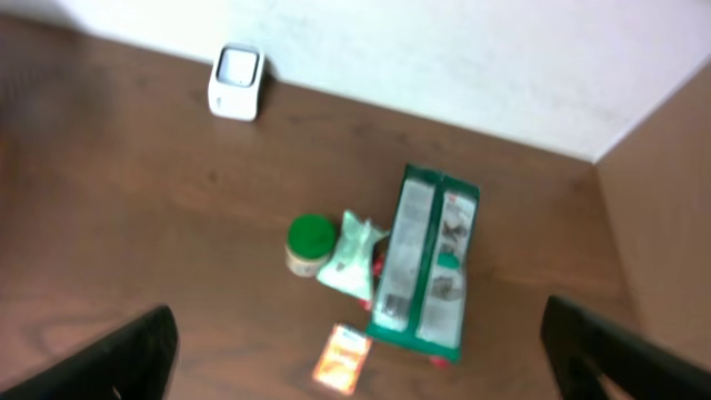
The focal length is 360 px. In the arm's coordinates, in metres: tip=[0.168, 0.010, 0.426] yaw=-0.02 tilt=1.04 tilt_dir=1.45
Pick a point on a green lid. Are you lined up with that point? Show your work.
Green lid: pixel (312, 231)
Spot straight below the gripper: below the picture
Offset right in the picture ≈ 0.002 m
Offset up in the picture ≈ 0.224 m
Picture right, in the arm's axes = (cos(yaw), sin(yaw)) = (cos(-0.02), sin(-0.02)) = (1.000, -0.020)
Picture up, in the arm's axes = (-sin(yaw), cos(yaw)) = (0.020, 1.000)
Move = offset right · picture right + offset up · picture up = 0.002 · (1.000, -0.020) + 0.224 · (0.020, 1.000) = (0.006, 0.224) m
Target = tip + move = (0.168, 0.010) + (0.006, 0.224) = (0.174, 0.234) m
Distance to move = √(0.006² + 0.224²) = 0.224 m
Lined up (within 0.02 m)? 0.224 ≥ 0.02, so no
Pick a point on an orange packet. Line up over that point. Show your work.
Orange packet: pixel (337, 371)
Spot straight below the gripper: below the picture
Offset right in the picture ≈ 0.053 m
Offset up in the picture ≈ 0.060 m
Picture right, in the arm's axes = (cos(yaw), sin(yaw)) = (cos(-0.02), sin(-0.02)) = (1.000, -0.020)
Picture up, in the arm's axes = (-sin(yaw), cos(yaw)) = (0.020, 1.000)
Move = offset right · picture right + offset up · picture up = 0.053 · (1.000, -0.020) + 0.060 · (0.020, 1.000) = (0.054, 0.059) m
Target = tip + move = (0.168, 0.010) + (0.054, 0.059) = (0.222, 0.069) m
Distance to move = √(0.054² + 0.059²) = 0.080 m
Lined up before moving (within 0.02 m)? 0.080 ≥ 0.02, so no
